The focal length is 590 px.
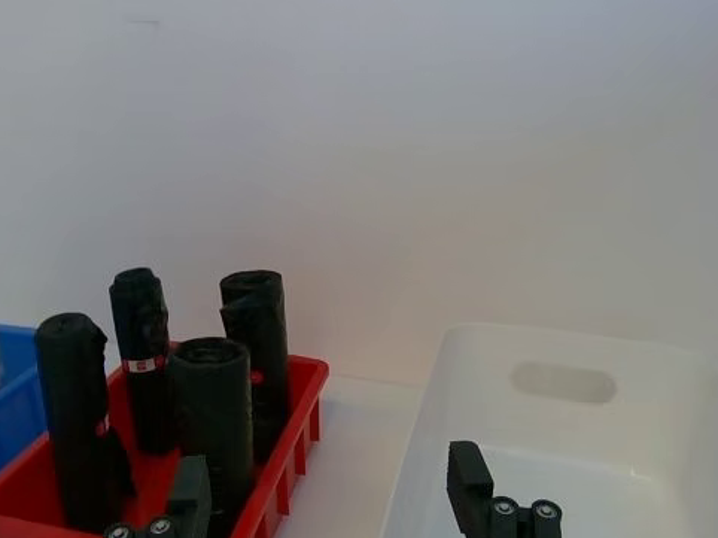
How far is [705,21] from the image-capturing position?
0.447m

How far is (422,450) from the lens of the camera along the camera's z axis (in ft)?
1.255

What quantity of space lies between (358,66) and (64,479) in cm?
39.6

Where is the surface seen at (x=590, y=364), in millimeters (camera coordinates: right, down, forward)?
(180, 75, 469)

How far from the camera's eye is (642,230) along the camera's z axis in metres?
0.507

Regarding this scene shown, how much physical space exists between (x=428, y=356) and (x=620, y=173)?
0.790 feet

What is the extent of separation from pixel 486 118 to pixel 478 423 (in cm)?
25.8

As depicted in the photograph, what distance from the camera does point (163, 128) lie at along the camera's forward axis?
57.0 centimetres

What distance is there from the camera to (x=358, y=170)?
0.542 metres

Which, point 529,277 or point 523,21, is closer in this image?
point 523,21

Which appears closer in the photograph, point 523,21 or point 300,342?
point 523,21

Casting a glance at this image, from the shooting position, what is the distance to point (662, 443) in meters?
0.460

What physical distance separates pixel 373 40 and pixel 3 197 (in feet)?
1.474

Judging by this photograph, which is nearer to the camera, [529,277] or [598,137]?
[598,137]

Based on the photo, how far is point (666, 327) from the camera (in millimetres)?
531

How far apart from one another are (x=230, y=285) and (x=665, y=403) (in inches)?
13.31

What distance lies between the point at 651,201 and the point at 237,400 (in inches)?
14.72

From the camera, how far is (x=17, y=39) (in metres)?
0.570

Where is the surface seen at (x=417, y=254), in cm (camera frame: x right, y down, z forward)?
(5.4, -1.4, 55.8)

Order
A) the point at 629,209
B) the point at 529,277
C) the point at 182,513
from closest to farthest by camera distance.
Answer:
the point at 182,513 < the point at 629,209 < the point at 529,277

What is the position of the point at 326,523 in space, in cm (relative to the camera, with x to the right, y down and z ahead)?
(-2.4, 18.8, 42.6)

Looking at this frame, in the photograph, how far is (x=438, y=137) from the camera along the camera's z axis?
0.518 meters

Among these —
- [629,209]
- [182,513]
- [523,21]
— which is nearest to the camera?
[182,513]
